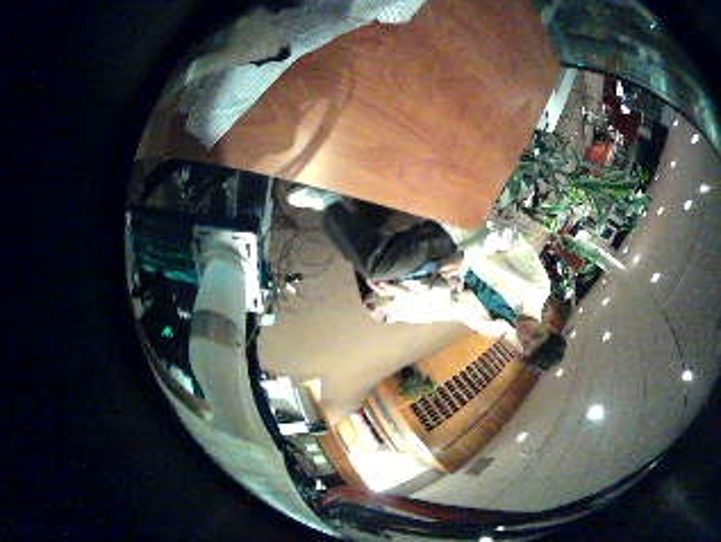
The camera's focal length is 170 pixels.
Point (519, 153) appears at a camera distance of 0.2 metres.
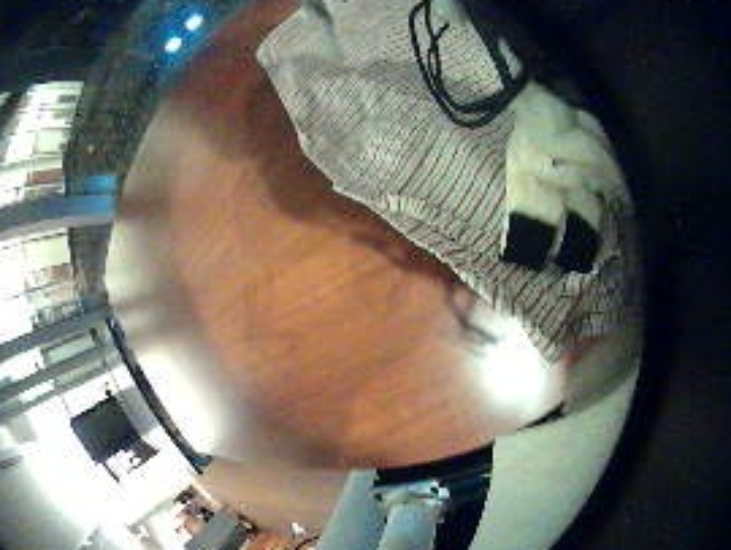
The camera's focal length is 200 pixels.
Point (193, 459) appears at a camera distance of 0.4 metres.
